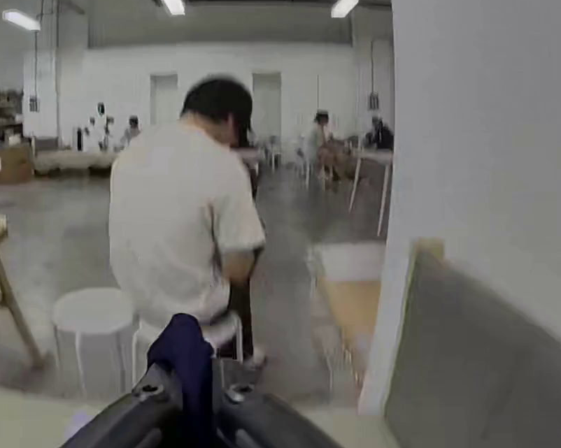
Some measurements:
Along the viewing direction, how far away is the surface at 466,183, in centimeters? About 78.1 cm
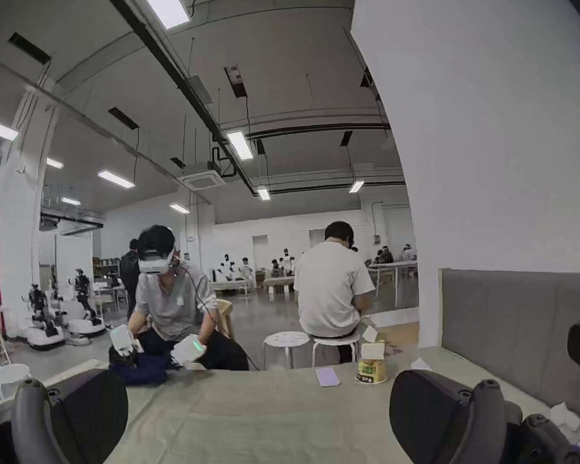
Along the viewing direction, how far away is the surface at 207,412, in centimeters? About 56.0 cm
